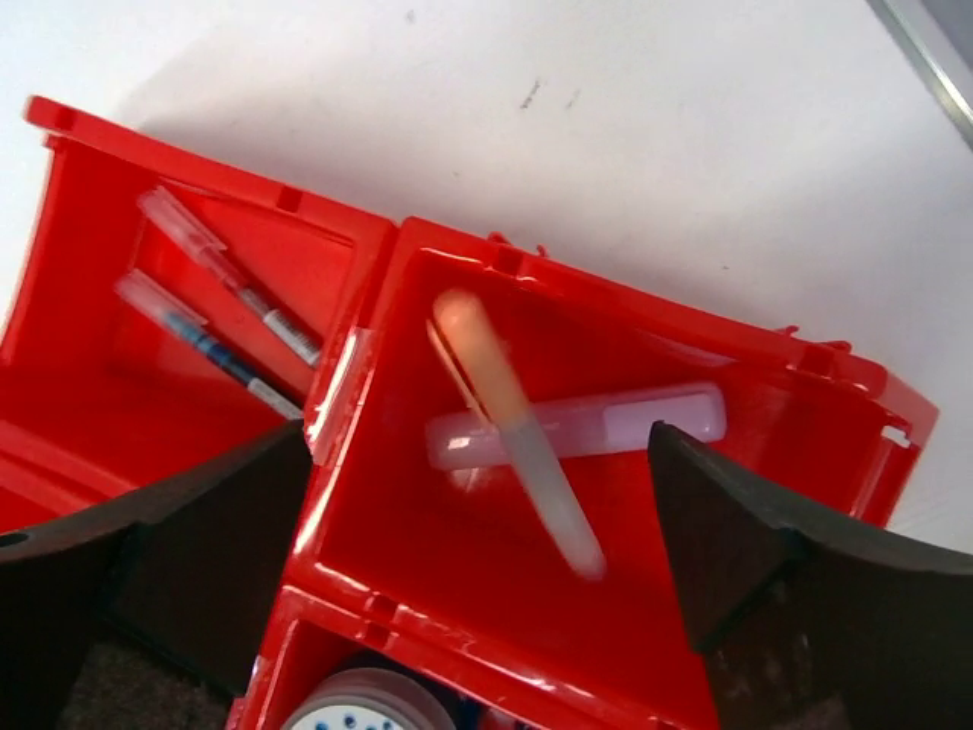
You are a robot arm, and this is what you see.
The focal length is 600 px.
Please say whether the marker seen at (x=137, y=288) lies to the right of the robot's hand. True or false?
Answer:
False
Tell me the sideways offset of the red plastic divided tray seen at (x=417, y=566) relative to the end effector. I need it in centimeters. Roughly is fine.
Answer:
2 left
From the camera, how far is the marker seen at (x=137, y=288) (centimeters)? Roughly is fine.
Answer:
27
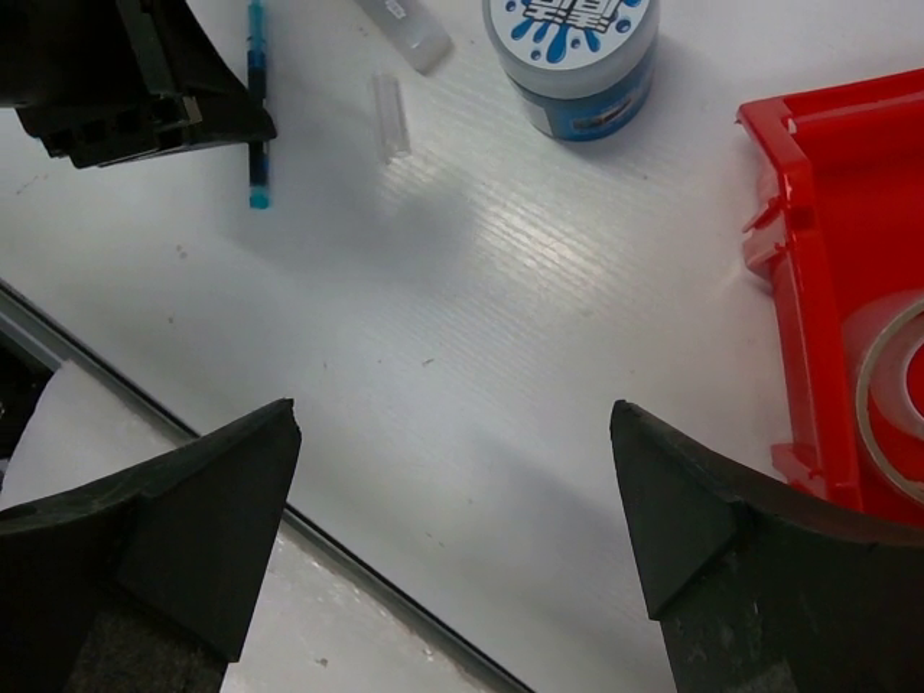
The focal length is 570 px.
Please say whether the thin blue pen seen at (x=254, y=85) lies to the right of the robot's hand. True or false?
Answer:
False
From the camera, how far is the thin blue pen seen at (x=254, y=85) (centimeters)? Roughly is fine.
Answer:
31
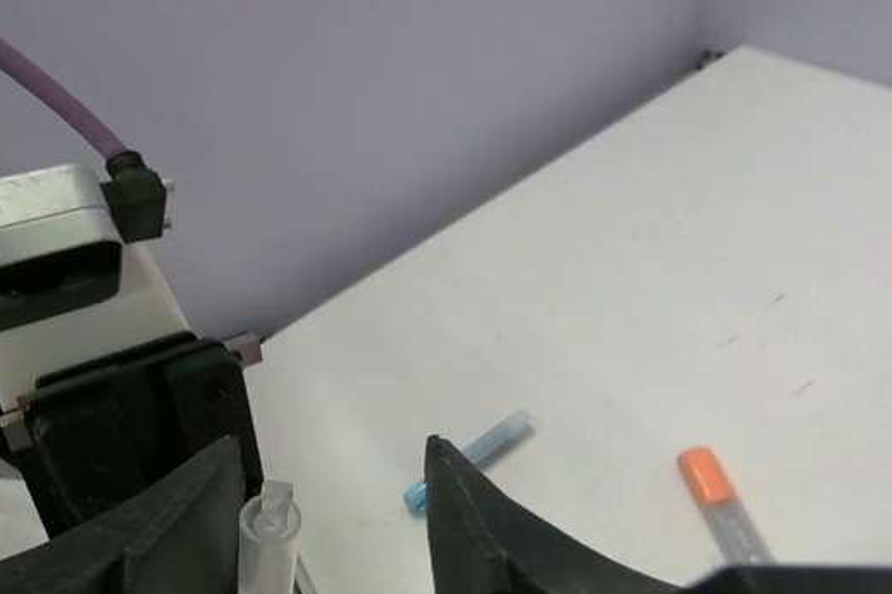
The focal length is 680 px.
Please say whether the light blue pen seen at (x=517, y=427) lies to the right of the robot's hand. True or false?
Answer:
True
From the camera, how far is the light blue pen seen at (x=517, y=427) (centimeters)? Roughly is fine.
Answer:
53
